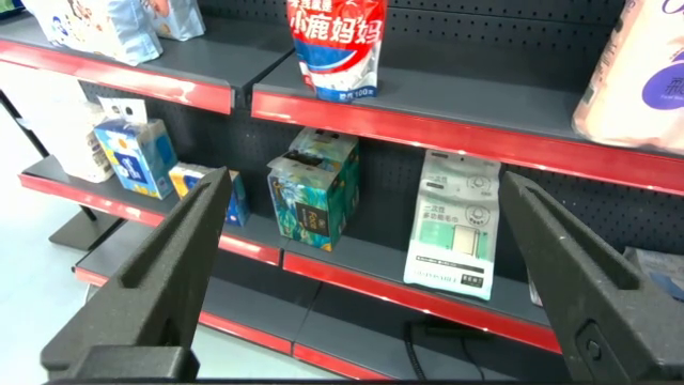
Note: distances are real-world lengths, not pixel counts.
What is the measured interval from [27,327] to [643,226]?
1.71 metres

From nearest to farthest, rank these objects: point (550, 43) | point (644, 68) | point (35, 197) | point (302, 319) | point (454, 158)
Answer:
1. point (644, 68)
2. point (550, 43)
3. point (454, 158)
4. point (302, 319)
5. point (35, 197)

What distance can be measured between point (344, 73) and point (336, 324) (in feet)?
2.42

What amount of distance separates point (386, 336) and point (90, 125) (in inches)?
36.81

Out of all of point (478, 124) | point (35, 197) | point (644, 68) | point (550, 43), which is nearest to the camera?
point (644, 68)

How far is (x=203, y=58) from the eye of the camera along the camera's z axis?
1.934ft

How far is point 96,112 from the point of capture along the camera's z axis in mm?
882

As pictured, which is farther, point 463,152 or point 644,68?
point 463,152

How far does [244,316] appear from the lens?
990 mm

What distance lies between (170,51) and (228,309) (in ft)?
2.29

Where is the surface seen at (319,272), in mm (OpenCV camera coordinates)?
(-51, 156, 741)

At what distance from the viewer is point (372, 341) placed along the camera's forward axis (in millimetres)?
958

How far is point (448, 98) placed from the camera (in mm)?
494

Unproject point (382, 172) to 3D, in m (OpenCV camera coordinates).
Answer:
(0.096, -0.063, 0.863)

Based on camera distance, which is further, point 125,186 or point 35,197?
point 35,197

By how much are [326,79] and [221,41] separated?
0.30m

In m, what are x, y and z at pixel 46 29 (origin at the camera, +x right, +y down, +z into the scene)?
(-0.523, -0.298, 0.609)

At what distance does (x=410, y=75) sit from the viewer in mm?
553

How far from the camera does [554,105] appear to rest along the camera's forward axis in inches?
18.98

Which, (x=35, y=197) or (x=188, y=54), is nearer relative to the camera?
(x=188, y=54)

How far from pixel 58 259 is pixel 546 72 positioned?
5.314ft

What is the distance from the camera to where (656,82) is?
14.03 inches

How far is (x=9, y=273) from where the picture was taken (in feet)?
4.05
